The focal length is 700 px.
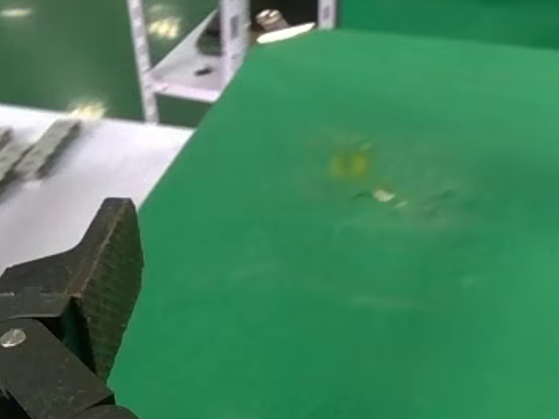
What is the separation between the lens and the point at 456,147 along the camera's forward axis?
2.100ft

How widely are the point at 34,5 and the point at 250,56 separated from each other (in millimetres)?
2495

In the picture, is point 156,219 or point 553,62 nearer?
point 156,219

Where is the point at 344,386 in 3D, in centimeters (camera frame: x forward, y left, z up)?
(44.3, -4.2, -11.1)

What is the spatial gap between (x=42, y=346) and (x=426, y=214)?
48.5cm

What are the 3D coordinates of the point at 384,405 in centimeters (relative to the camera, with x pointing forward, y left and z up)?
(43.2, -6.6, -12.1)

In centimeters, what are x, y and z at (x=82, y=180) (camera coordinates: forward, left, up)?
(75.0, 21.0, 3.2)

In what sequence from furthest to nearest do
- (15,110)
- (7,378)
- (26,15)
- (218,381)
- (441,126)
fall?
(26,15) → (15,110) → (441,126) → (218,381) → (7,378)

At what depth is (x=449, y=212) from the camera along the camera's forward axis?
0.569 metres

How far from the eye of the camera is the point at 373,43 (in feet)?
2.598

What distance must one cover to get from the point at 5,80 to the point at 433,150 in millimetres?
2209

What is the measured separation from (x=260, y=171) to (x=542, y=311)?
0.262m

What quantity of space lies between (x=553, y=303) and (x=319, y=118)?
0.290 metres

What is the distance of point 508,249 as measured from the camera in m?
0.535

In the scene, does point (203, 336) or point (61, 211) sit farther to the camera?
point (61, 211)

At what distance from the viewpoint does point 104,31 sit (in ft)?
9.082

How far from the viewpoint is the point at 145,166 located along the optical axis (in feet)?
2.536

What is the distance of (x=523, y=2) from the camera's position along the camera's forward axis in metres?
1.233

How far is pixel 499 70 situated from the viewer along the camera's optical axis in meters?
0.742

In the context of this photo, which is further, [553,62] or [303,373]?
[553,62]

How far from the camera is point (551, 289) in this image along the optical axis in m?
0.502

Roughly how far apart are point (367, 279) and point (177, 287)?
0.453ft

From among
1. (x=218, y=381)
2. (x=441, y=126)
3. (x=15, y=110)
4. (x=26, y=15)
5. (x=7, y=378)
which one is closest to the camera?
(x=7, y=378)
